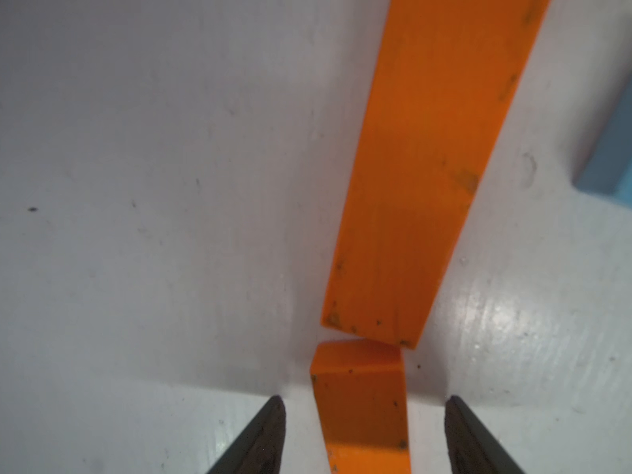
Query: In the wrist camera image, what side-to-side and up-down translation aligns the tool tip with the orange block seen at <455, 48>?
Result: right by 2.0cm, up by 9.8cm
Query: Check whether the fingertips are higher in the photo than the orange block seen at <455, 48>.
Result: no
